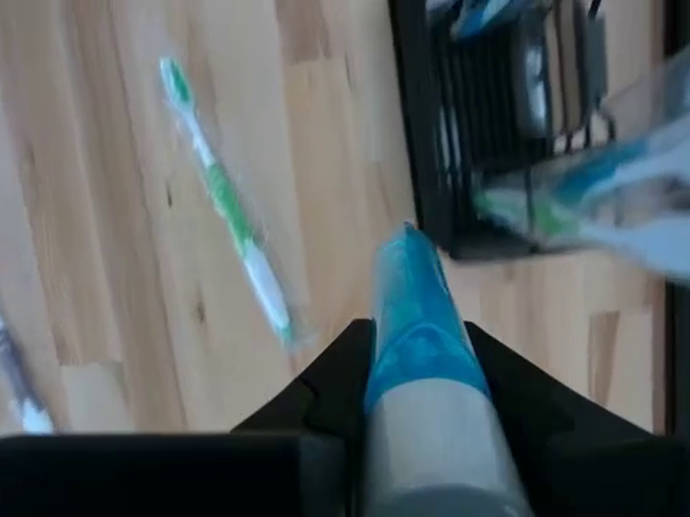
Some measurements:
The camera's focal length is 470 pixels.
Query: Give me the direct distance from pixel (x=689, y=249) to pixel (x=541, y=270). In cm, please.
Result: 16.6 cm
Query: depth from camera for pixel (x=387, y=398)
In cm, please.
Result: 6.8 cm
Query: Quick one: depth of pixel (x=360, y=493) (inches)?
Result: 2.4 in
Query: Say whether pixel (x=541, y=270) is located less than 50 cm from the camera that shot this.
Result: Yes
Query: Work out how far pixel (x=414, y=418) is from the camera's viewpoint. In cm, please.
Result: 6.2 cm
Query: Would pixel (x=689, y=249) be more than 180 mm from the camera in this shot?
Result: No
